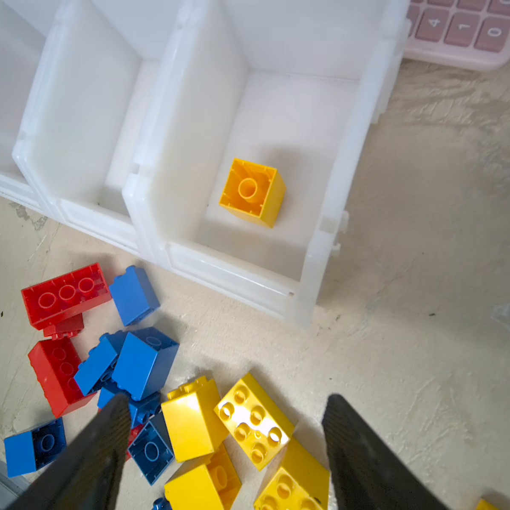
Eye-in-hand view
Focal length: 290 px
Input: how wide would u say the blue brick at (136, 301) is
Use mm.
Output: about 36 mm
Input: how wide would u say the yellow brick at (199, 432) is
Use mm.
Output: about 35 mm
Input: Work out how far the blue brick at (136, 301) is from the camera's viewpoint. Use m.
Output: about 0.249 m
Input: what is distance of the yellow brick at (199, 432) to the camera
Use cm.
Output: about 19.9 cm
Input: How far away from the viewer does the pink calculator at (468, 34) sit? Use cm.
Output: about 17.6 cm
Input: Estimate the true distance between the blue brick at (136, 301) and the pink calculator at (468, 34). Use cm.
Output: about 29.0 cm
